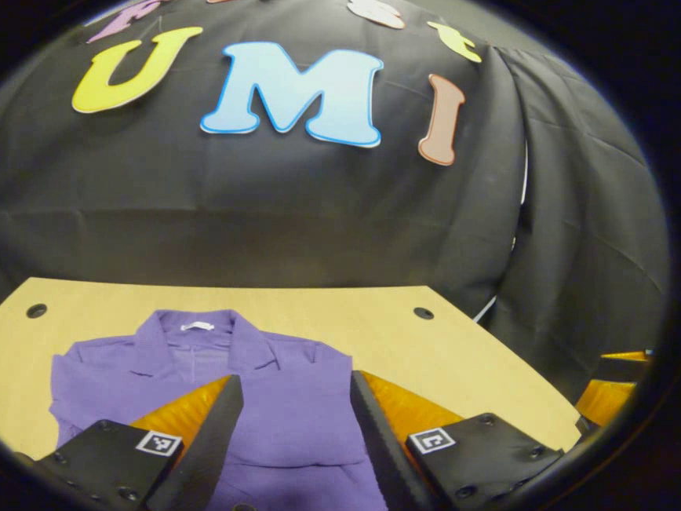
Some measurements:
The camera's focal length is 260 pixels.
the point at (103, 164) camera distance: 33 cm
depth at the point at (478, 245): 76 cm
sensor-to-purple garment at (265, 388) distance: 26 cm
